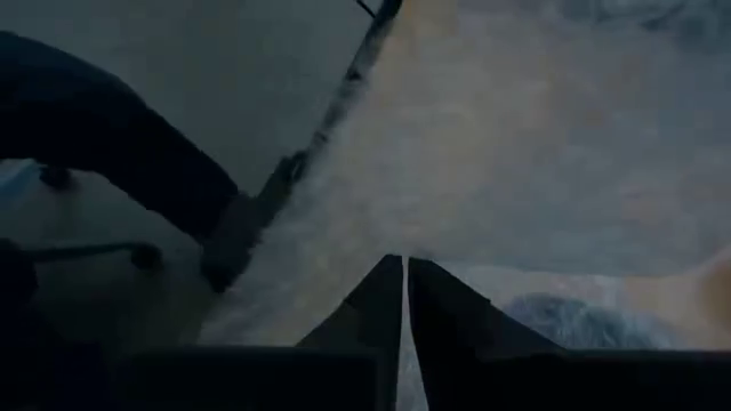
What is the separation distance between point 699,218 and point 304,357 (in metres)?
0.366

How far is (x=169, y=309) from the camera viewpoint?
94.0 centimetres

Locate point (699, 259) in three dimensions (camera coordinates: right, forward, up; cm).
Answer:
(24.2, 26.7, -3.8)

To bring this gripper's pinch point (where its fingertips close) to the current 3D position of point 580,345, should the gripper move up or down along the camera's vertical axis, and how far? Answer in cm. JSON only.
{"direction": "down", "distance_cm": 6.5}

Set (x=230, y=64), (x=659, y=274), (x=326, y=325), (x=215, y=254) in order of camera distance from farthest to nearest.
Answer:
1. (x=230, y=64)
2. (x=659, y=274)
3. (x=215, y=254)
4. (x=326, y=325)

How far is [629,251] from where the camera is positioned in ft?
0.875

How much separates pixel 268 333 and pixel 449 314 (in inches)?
6.60

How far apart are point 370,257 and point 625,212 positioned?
0.668ft

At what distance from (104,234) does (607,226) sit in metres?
1.183

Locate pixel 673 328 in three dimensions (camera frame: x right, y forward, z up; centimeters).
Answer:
(19.7, 23.6, -7.8)

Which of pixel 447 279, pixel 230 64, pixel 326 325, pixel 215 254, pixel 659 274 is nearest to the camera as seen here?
pixel 326 325

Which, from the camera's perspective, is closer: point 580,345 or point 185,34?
point 580,345

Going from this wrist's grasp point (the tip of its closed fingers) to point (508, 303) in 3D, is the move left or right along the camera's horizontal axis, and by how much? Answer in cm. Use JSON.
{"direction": "right", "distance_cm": 8.0}

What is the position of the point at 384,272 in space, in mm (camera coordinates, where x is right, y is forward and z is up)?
(4, 91, -16)

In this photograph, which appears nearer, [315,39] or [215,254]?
[215,254]

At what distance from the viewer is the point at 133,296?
940 mm

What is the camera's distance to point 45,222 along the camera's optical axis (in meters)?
1.034

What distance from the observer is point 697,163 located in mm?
315

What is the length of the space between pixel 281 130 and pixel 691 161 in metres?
1.078

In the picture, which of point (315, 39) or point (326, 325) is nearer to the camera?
point (326, 325)

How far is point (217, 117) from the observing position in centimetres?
122.1

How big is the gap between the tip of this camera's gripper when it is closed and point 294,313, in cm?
13.0

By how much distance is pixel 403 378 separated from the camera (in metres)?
0.205

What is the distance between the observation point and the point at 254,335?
8.28 inches

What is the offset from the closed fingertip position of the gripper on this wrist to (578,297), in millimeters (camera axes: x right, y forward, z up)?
(129, 133, -41)

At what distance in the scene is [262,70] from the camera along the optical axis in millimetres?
1357

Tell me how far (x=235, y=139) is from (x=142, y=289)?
51.1cm
